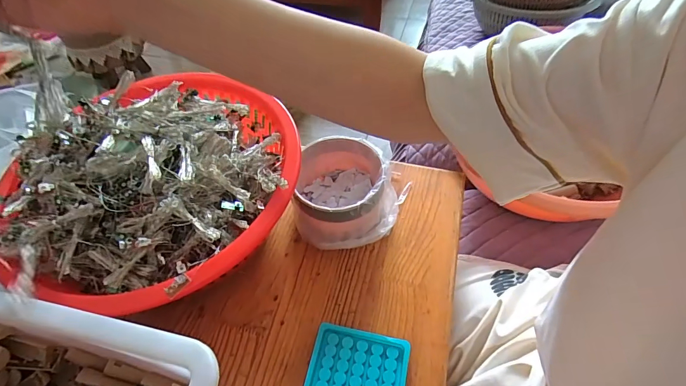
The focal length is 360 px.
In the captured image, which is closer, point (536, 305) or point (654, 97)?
point (654, 97)

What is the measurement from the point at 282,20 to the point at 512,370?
0.380 metres

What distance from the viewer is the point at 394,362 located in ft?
1.195

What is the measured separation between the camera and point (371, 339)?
0.378 metres

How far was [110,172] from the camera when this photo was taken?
1.163ft

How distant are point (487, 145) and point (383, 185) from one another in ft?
0.543

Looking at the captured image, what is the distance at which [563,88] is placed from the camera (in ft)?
0.704

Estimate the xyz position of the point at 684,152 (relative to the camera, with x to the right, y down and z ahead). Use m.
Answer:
(0.181, -0.021, 0.192)

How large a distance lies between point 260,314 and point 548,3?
84.1 cm

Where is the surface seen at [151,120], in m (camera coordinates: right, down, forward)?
(-0.207, -0.078, 0.390)

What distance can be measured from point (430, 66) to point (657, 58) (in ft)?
0.418

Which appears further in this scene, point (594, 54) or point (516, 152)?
point (516, 152)

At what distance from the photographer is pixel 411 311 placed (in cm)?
41.1

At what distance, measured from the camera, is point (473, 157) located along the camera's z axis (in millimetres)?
283

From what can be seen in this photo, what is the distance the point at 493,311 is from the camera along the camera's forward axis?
0.422 meters

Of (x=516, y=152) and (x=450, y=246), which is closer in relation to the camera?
(x=516, y=152)

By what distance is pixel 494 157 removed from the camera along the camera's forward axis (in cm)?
27.7

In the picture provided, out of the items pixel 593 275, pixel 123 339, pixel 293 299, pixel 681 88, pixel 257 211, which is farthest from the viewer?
pixel 293 299

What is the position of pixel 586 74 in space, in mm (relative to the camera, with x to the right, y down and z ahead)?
(139, -68, 206)

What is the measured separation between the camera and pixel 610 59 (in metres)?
0.198

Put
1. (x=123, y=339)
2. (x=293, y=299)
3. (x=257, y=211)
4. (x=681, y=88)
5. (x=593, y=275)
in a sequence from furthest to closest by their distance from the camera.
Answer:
(x=293, y=299), (x=257, y=211), (x=123, y=339), (x=593, y=275), (x=681, y=88)

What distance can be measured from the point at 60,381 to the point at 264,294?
0.659ft

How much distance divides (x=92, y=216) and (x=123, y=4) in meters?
0.218
